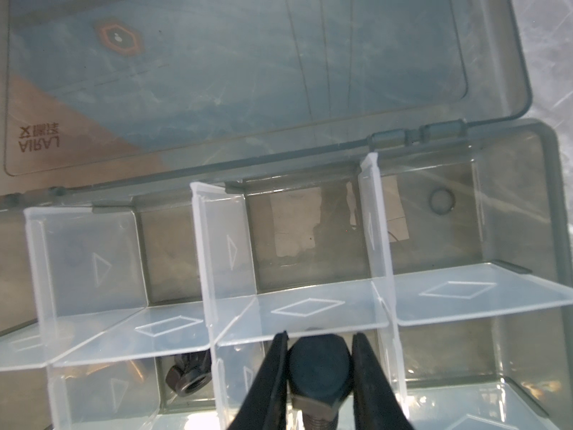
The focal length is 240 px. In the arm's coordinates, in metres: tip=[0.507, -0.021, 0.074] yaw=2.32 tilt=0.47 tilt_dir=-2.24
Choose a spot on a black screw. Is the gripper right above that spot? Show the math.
Black screw: pixel (319, 368)
Spot straight below the gripper: (318, 346)
Error right in the picture ≈ 0.003 m
Error up in the picture ≈ 0.006 m, after correcting for the viewing angle (in raw pixels, the point is below the landing spot)
Picture right, in the arm's axes = (cos(yaw), sin(yaw)) = (cos(2.32), sin(2.32)) = (-0.681, 0.732)
Picture up, in the arm's axes = (-sin(yaw), cos(yaw)) = (-0.732, -0.681)
Move = error right × picture right + error up × picture up = 0.003 × (-0.681, 0.732) + 0.006 × (-0.732, -0.681) = (-0.006, -0.002) m
New position = tip + move = (0.507, -0.021) + (-0.006, -0.002) = (0.501, -0.023) m
Distance to move = √((-0.006)² + (-0.002)²) = 0.006 m
Lined up (within 0.02 m)? 0.006 < 0.02, so yes
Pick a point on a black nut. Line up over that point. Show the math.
Black nut: pixel (187, 380)
Spot straight below the gripper: (318, 346)
Error right in the picture ≈ -0.078 m
Error up in the picture ≈ -0.041 m
Picture right, in the arm's axes = (cos(yaw), sin(yaw)) = (cos(2.32), sin(2.32)) = (-0.681, 0.732)
Picture up, in the arm's axes = (-sin(yaw), cos(yaw)) = (-0.732, -0.681)
Move = error right × picture right + error up × picture up = -0.078 × (-0.681, 0.732) + (-0.041) × (-0.732, -0.681) = (0.083, -0.029) m
New position = tip + move = (0.507, -0.021) + (0.083, -0.029) = (0.590, -0.050) m
Distance to move = √(0.083² + (-0.029)²) = 0.088 m
Already lined up (within 0.02 m)? 0.088 ≥ 0.02, so no
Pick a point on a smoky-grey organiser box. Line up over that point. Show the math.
Smoky-grey organiser box: pixel (550, 209)
Spot straight below the gripper: (318, 346)
Error right in the picture ≈ 0.096 m
Error up in the picture ≈ 0.050 m
Picture right, in the arm's axes = (cos(yaw), sin(yaw)) = (cos(2.32), sin(2.32)) = (-0.681, 0.732)
Picture up, in the arm's axes = (-sin(yaw), cos(yaw)) = (-0.732, -0.681)
Move = error right × picture right + error up × picture up = 0.096 × (-0.681, 0.732) + 0.050 × (-0.732, -0.681) = (-0.102, 0.036) m
New position = tip + move = (0.507, -0.021) + (-0.102, 0.036) = (0.405, 0.015) m
Distance to move = √((-0.102)² + 0.036²) = 0.108 m
Already lined up (within 0.02 m)? 0.108 ≥ 0.02, so no
